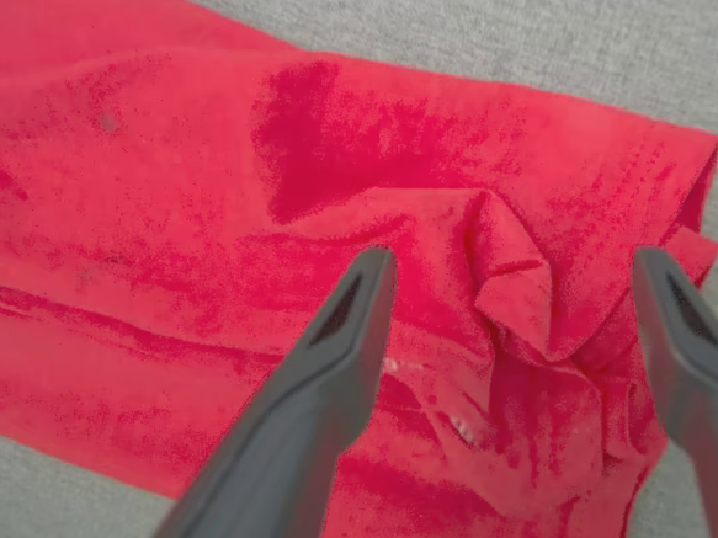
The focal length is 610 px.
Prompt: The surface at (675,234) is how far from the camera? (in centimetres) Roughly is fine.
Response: Maybe 14 centimetres.

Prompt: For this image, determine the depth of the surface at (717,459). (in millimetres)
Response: 67 millimetres.

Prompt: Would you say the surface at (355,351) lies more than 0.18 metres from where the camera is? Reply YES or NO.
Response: NO

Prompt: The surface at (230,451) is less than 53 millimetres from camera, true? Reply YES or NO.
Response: NO

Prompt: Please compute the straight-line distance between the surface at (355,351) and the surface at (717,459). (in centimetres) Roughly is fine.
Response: Somewhere around 5 centimetres.

